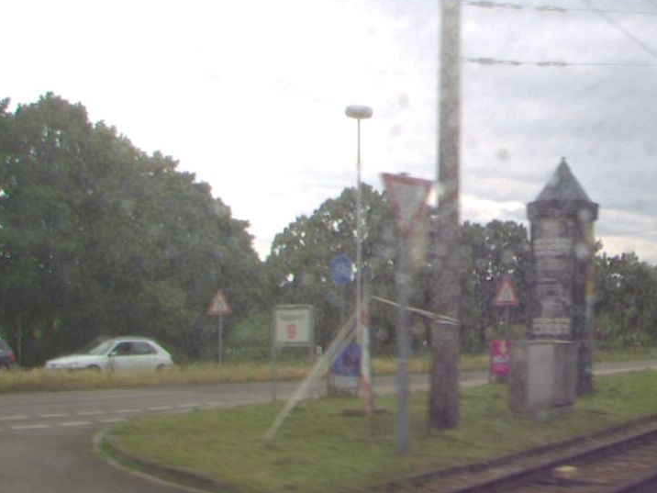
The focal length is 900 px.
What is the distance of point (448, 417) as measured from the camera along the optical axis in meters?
13.2

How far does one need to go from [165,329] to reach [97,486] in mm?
53600

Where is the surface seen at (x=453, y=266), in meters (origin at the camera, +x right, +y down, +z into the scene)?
(1.88, 0.28, 13.44)

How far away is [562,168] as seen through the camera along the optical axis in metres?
20.7

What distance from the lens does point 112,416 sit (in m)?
16.1

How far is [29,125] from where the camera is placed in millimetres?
51254

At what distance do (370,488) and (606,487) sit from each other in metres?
3.00

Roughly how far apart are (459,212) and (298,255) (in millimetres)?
56362

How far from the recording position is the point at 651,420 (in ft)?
54.7

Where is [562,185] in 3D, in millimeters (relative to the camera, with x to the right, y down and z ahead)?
(5371, -1381, 20377)

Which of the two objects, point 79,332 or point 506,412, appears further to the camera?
point 79,332

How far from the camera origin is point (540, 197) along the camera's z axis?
20554mm

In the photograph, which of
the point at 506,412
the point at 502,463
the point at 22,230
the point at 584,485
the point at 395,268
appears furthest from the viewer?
the point at 395,268

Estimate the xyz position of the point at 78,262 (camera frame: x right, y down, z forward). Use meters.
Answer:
(-12.52, 0.91, 50.31)

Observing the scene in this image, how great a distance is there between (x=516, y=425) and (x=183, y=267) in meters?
42.4

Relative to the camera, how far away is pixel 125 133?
57077mm

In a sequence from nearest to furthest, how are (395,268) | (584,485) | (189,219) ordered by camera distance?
(584,485) < (189,219) < (395,268)

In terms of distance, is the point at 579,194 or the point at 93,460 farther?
the point at 579,194

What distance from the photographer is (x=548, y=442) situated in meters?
12.7

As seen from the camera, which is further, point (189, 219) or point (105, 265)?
point (189, 219)

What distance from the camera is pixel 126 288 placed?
174 feet

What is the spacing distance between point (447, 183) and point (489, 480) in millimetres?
5093

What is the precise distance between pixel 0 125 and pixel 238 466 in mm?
42638
